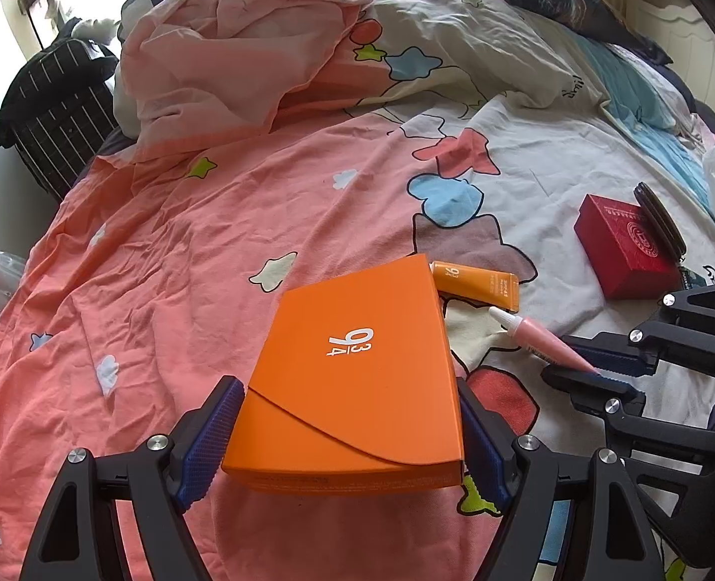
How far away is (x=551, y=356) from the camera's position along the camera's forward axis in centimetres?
12.7

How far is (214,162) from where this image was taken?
268 millimetres

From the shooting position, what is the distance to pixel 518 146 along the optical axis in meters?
0.250

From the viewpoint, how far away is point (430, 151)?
247 mm

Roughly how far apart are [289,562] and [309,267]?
16.1cm

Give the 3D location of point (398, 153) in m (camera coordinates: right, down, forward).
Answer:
(0.036, -0.119, 0.246)

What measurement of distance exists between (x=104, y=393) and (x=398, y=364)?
0.643 ft

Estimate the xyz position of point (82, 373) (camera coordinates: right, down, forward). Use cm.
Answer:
(-21.6, 6.4, 16.3)

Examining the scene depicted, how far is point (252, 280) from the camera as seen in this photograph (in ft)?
0.613

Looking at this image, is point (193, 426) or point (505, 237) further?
point (505, 237)

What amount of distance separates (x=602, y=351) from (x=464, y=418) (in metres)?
0.089

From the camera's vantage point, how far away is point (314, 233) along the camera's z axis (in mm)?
190

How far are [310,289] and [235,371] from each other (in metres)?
0.062

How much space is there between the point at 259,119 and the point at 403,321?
0.948 feet

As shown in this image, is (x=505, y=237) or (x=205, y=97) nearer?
(x=505, y=237)

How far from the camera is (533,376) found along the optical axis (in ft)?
0.457

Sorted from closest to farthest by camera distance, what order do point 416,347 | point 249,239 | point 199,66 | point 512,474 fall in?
point 512,474 < point 416,347 < point 249,239 < point 199,66

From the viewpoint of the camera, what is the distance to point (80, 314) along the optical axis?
0.190m

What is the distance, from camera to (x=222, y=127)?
275 mm

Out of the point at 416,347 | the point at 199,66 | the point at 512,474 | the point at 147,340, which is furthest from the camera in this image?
the point at 199,66

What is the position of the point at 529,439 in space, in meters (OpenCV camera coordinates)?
(0.050, 0.042, 0.071)

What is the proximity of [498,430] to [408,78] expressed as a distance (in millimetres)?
354
